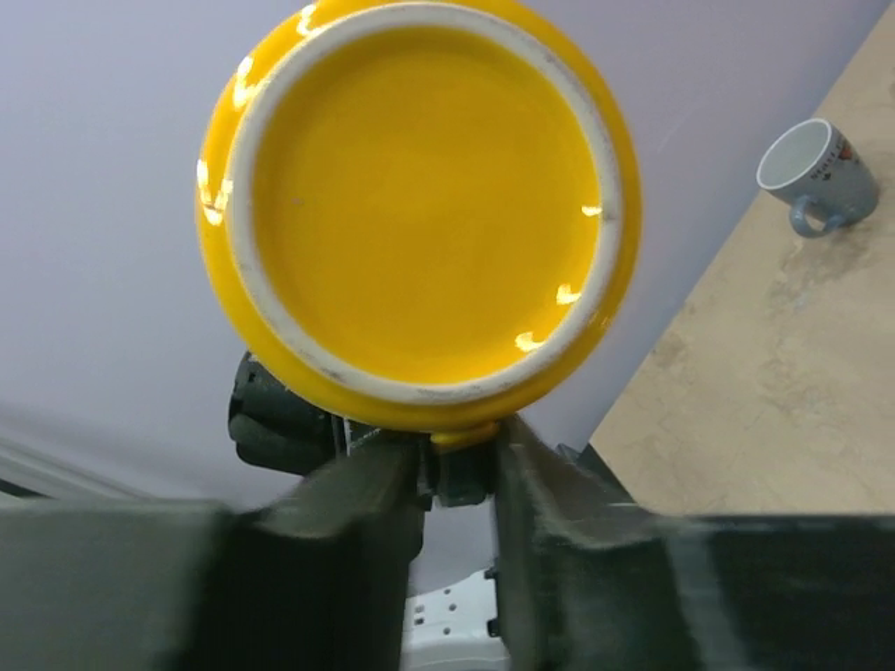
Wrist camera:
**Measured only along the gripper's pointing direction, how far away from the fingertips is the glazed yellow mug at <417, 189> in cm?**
roughly 1.3 cm

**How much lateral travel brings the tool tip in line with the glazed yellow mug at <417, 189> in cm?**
left 0.7 cm

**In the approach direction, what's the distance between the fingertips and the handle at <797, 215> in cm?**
roughly 30.0 cm

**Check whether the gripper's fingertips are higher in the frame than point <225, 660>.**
yes

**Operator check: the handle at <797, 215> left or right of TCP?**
right

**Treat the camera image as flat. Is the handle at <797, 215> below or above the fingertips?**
above

